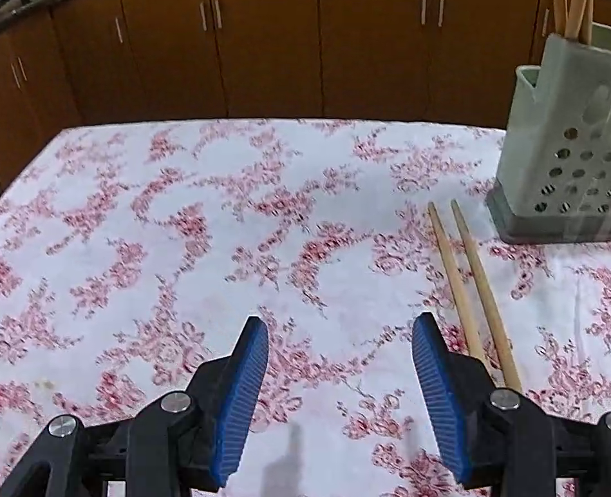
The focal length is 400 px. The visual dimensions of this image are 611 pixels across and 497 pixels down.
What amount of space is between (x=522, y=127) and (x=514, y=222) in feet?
0.204

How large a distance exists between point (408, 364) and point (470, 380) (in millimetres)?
106

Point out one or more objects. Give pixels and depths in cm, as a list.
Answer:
- pale green perforated holder [593,155]: 18.1 cm

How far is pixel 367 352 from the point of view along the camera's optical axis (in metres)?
0.194

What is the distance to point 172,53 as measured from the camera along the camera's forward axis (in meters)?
1.285

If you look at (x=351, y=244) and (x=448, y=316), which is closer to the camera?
(x=448, y=316)

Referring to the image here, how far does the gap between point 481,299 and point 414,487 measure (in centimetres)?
11.2

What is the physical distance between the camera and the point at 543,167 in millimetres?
194

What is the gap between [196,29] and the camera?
1.210 metres

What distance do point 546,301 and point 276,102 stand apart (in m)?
1.350

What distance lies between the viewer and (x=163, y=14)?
1.173 m

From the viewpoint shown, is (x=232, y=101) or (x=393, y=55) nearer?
(x=393, y=55)

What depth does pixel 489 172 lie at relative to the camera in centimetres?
28.8

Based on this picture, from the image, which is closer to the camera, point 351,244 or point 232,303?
point 232,303

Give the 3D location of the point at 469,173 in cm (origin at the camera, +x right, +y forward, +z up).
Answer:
(12.9, 29.0, 5.8)

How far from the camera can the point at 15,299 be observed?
0.743 feet

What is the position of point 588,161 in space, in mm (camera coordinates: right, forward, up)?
(164, 185, 49)

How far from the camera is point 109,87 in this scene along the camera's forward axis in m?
1.410
